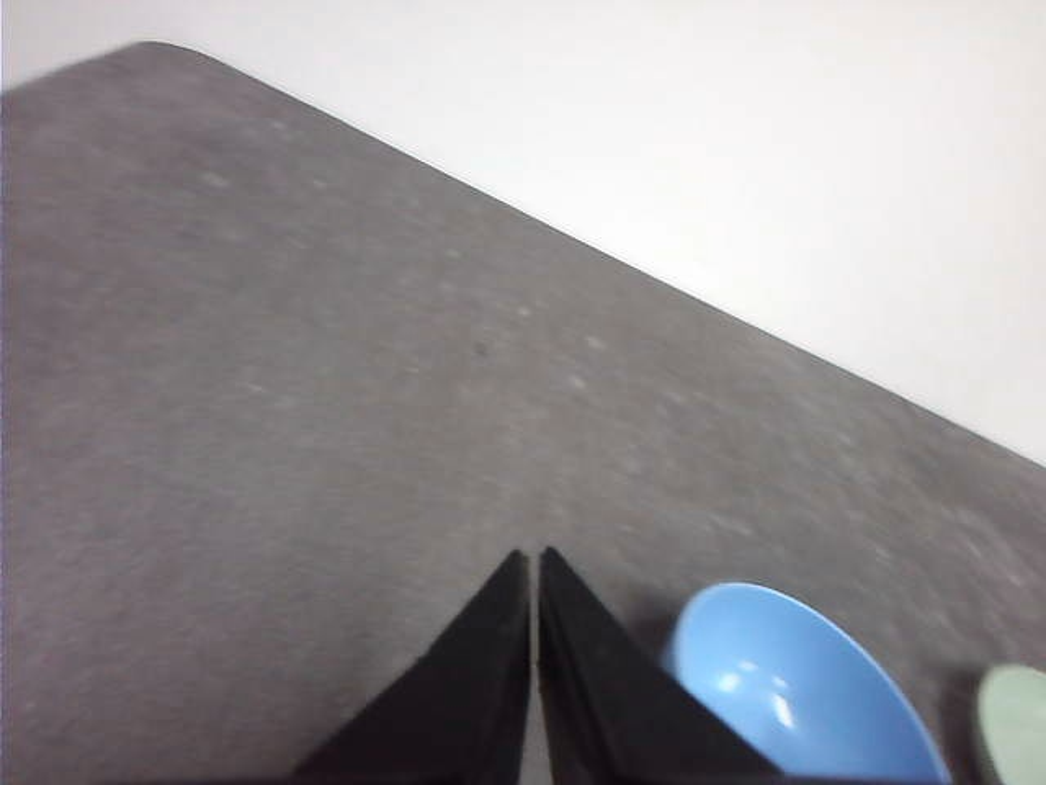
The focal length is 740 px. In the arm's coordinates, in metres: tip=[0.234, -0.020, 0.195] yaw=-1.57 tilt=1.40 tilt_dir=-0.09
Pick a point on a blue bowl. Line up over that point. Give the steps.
Blue bowl: pixel (801, 687)
Going straight down, the gripper lands: below the image
Offset right in the image ≈ 0.211 m
Offset up in the image ≈ 0.144 m
Image right, in the arm's axes = (cos(yaw), sin(yaw)) = (cos(-1.57), sin(-1.57)) = (0.001, -1.000)
Image up, in the arm's axes = (-sin(yaw), cos(yaw)) = (1.000, 0.001)
Move = offset right × image right + offset up × image up = 0.211 × (0.001, -1.000) + 0.144 × (1.000, 0.001) = (0.144, -0.211) m
Target = tip + move = (0.234, -0.020) + (0.144, -0.211) = (0.378, -0.231) m
Distance to move = √(0.144² + (-0.211)²) = 0.255 m
Lined up before moving (within 0.02 m)? 0.255 ≥ 0.02, so no
